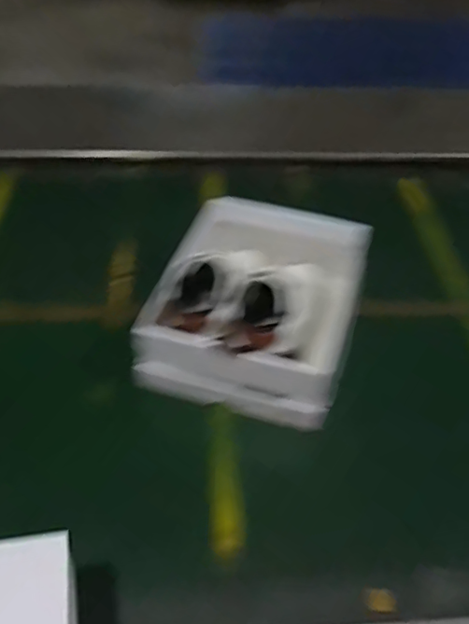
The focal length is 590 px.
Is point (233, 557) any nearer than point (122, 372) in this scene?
Yes

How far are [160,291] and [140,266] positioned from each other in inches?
7.53

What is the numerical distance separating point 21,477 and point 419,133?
0.910 meters

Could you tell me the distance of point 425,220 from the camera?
91.6cm

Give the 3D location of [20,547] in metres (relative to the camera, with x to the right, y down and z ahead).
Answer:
(-0.156, 0.171, 0.430)

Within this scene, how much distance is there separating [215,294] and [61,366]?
8.71 inches

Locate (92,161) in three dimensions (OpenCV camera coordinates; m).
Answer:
(-0.248, -0.264, 1.027)

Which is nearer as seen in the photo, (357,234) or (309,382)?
(309,382)

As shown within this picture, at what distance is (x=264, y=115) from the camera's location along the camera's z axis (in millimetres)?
1071

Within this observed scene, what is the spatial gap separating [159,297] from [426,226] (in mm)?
470

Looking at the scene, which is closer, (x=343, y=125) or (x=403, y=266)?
(x=403, y=266)

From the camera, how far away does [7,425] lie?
2.287 ft

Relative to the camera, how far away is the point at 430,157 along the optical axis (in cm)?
109.3

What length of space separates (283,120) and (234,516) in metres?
0.745

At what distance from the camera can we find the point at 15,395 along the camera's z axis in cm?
69.7

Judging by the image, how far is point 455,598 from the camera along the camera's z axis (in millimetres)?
558

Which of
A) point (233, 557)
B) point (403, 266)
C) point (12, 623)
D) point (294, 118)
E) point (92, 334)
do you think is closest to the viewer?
point (12, 623)

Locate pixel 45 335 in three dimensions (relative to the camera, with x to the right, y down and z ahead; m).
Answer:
(-0.227, 0.028, 0.705)

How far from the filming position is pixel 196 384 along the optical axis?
64.4cm

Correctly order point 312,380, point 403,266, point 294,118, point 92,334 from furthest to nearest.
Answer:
1. point 294,118
2. point 403,266
3. point 92,334
4. point 312,380

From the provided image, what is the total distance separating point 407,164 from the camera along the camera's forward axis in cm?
108.2

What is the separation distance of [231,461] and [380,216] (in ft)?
1.571

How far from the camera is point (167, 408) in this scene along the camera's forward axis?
807 mm
